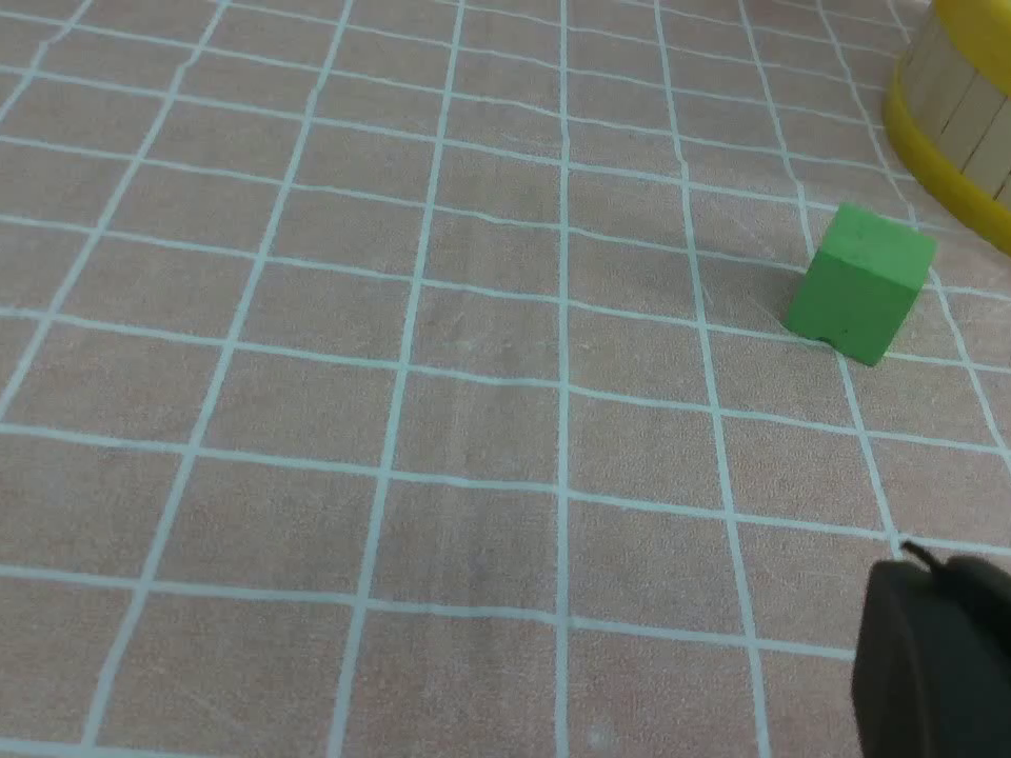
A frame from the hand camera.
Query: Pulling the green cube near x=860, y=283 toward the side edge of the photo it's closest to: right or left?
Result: right
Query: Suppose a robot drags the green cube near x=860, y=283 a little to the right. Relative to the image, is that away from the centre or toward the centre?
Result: away from the centre
